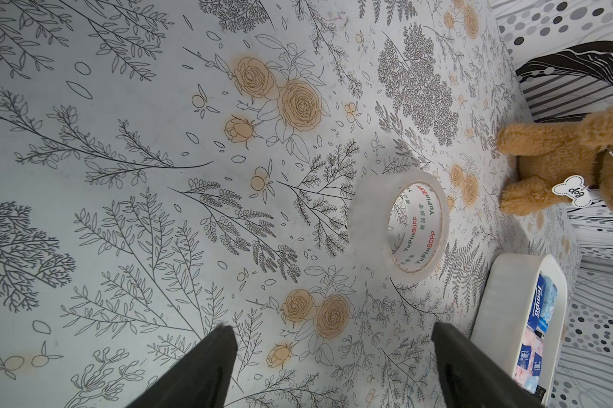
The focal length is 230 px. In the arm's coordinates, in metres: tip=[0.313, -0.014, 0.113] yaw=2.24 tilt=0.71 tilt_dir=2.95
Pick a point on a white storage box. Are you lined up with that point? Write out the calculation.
White storage box: pixel (501, 320)
Going straight down, the gripper lands at: (256, 268)
Offset right in the picture ≈ 0.333 m
Offset up in the picture ≈ -0.117 m
Picture right, in the arm's axes = (cos(yaw), sin(yaw)) = (cos(2.24), sin(2.24)) = (-0.620, 0.784)
Picture up, in the arm's axes = (-sin(yaw), cos(yaw)) = (-0.784, -0.620)
Move = offset right × picture right + offset up × picture up = 0.333 × (-0.620, 0.784) + (-0.117) × (-0.784, -0.620) = (-0.115, 0.334) m
New position = tip + move = (0.313, -0.014) + (-0.115, 0.334) = (0.198, 0.320) m
Length of the move = √((-0.115)² + 0.334²) = 0.353 m
Lined up (within 0.02 m)? 0.353 ≥ 0.02, so no
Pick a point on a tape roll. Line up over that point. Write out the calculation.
Tape roll: pixel (425, 204)
Going straight down, the gripper lands at: (256, 268)
Offset right in the picture ≈ 0.169 m
Offset up in the picture ≈ 0.042 m
Picture right, in the arm's axes = (cos(yaw), sin(yaw)) = (cos(2.24), sin(2.24)) = (-0.620, 0.784)
Picture up, in the arm's axes = (-sin(yaw), cos(yaw)) = (-0.784, -0.620)
Move = offset right × picture right + offset up × picture up = 0.169 × (-0.620, 0.784) + 0.042 × (-0.784, -0.620) = (-0.138, 0.106) m
New position = tip + move = (0.313, -0.014) + (-0.138, 0.106) = (0.175, 0.092) m
Length of the move = √((-0.138)² + 0.106²) = 0.174 m
Lined up already (within 0.02 m)? 0.174 ≥ 0.02, so no
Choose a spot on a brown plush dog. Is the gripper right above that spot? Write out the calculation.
Brown plush dog: pixel (600, 141)
Going straight down, the gripper lands at: (256, 268)
Offset right in the picture ≈ 0.364 m
Offset up in the picture ≈ 0.110 m
Picture right, in the arm's axes = (cos(yaw), sin(yaw)) = (cos(2.24), sin(2.24)) = (-0.620, 0.784)
Picture up, in the arm's axes = (-sin(yaw), cos(yaw)) = (-0.784, -0.620)
Move = offset right × picture right + offset up × picture up = 0.364 × (-0.620, 0.784) + 0.110 × (-0.784, -0.620) = (-0.312, 0.217) m
New position = tip + move = (0.313, -0.014) + (-0.312, 0.217) = (0.001, 0.203) m
Length of the move = √((-0.312)² + 0.217²) = 0.380 m
Lined up (within 0.02 m)? 0.380 ≥ 0.02, so no
